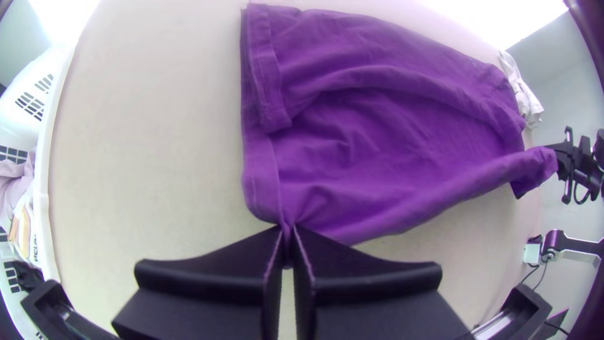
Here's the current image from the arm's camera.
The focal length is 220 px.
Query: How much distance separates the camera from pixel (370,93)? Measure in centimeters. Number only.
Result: 19.7
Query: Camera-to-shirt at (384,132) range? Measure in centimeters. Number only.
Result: 19.6
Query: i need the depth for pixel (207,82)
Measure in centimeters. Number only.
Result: 18.4
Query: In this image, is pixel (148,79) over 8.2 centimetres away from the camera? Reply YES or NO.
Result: YES
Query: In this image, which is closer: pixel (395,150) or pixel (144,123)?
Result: pixel (144,123)
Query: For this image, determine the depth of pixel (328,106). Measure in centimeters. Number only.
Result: 18.8
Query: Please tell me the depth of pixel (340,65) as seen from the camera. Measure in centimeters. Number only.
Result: 19.0
